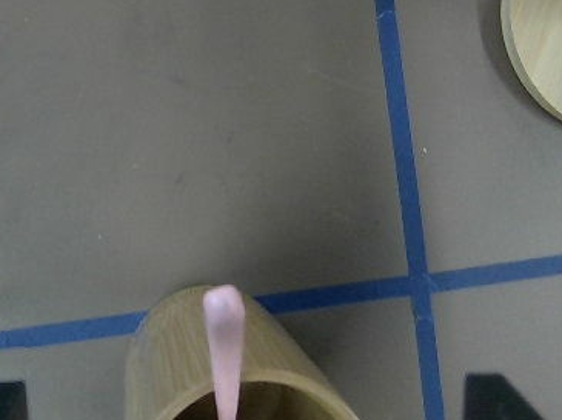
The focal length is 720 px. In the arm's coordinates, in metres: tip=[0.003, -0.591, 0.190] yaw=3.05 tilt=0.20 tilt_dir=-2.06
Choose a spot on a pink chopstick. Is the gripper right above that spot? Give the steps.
Pink chopstick: pixel (224, 356)
Spot straight below the gripper: (229, 369)
Error right in the picture ≈ -0.004 m
Error up in the picture ≈ 0.006 m
Picture right, in the arm's axes = (cos(yaw), sin(yaw)) = (cos(3.05), sin(3.05)) = (-0.996, 0.091)
Picture up, in the arm's axes = (-sin(yaw), cos(yaw)) = (-0.091, -0.996)
Move = error right × picture right + error up × picture up = -0.004 × (-0.996, 0.091) + 0.006 × (-0.091, -0.996) = (0.003, -0.006) m
Target = tip + move = (0.003, -0.591) + (0.003, -0.006) = (0.006, -0.597) m
Length of the move = √(0.003² + (-0.006)²) = 0.007 m
Lined up (within 0.02 m)? 0.007 < 0.02, so yes
